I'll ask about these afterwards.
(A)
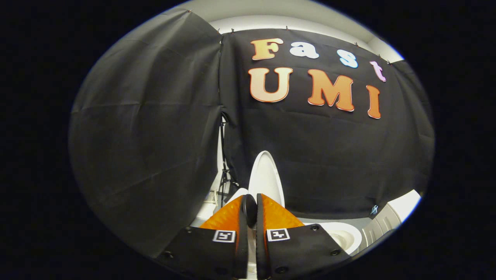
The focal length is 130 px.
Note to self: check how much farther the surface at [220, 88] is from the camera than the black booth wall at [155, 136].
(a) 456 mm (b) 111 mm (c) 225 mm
(a)

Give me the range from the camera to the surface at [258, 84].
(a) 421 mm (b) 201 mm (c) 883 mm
(c)

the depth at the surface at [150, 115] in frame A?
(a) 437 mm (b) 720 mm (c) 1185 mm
(a)

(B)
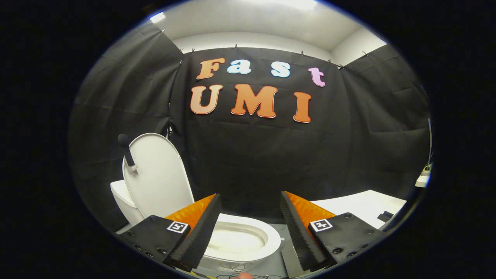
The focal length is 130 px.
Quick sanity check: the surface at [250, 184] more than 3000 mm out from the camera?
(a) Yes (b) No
(b)

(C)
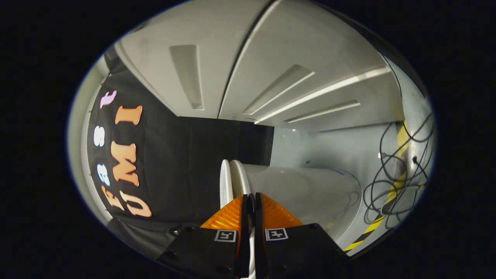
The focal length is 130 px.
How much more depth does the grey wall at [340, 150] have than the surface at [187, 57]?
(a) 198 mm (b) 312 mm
(b)

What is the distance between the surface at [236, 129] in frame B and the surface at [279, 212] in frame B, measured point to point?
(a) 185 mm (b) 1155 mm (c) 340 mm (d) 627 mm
(b)

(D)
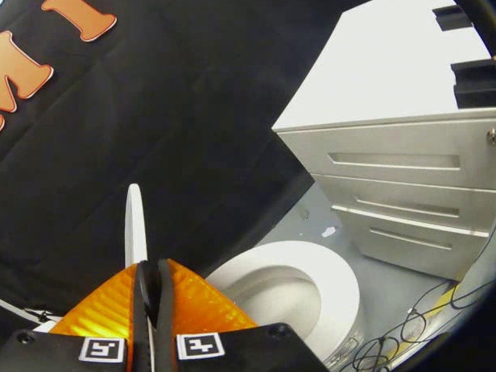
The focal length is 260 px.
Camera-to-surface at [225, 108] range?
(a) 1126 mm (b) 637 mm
(a)

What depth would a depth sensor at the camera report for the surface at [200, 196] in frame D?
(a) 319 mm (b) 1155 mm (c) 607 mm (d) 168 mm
(b)

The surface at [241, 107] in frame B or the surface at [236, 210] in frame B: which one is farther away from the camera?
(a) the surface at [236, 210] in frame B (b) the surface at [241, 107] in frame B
(a)

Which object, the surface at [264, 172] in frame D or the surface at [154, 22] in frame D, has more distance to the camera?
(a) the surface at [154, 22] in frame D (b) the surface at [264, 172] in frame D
(b)

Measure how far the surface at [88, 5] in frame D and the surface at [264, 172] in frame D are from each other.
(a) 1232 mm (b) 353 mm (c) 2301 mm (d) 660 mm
(a)

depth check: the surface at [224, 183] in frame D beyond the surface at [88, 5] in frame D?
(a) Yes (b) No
(a)

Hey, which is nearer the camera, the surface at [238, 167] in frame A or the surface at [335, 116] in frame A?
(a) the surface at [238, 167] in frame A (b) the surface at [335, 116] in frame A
(b)

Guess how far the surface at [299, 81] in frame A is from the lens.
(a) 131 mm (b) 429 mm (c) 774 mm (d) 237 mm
(c)

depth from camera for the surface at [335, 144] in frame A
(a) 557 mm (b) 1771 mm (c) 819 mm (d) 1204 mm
(c)

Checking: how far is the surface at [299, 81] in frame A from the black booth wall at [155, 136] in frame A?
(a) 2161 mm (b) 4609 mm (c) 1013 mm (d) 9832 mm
(c)

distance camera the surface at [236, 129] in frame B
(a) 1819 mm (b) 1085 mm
(b)

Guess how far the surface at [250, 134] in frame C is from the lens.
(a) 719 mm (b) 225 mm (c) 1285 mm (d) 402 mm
(c)

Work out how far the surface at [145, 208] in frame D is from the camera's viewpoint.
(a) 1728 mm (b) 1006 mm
(b)

